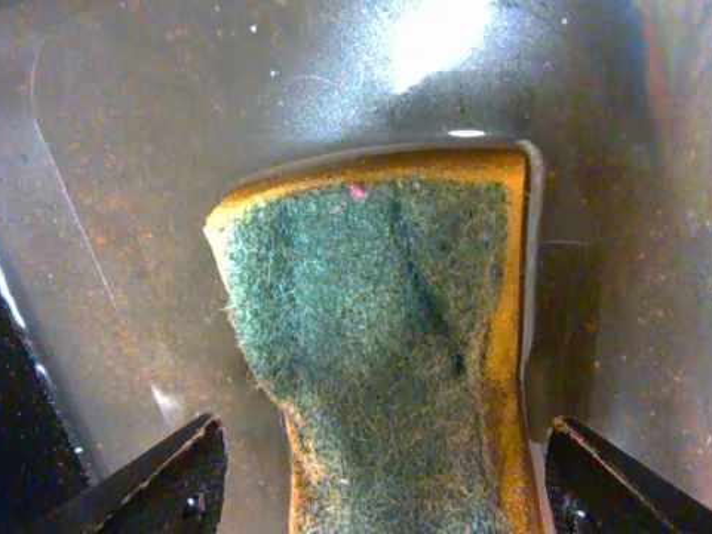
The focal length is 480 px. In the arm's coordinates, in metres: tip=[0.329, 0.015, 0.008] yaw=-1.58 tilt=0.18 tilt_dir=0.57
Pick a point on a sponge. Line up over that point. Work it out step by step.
Sponge: at (367, 246)
Where the gripper would land: (383, 441)
Gap right in the picture ≈ -0.002 m
Gap up in the picture ≈ 0.041 m
Picture right, in the arm's axes = (cos(yaw), sin(yaw)) = (cos(-1.58), sin(-1.58)) = (-0.009, -1.000)
Picture up, in the arm's axes = (-sin(yaw), cos(yaw)) = (1.000, -0.009)
Move = gap right × picture right + gap up × picture up = -0.002 × (-0.009, -1.000) + 0.041 × (1.000, -0.009) = (0.041, 0.002) m
Goal = tip + move = (0.329, 0.015) + (0.041, 0.002) = (0.370, 0.017) m
Length of the move = √(0.041² + 0.002²) = 0.041 m
Lined up before the move (within 0.02 m)? 0.041 ≥ 0.02, so no
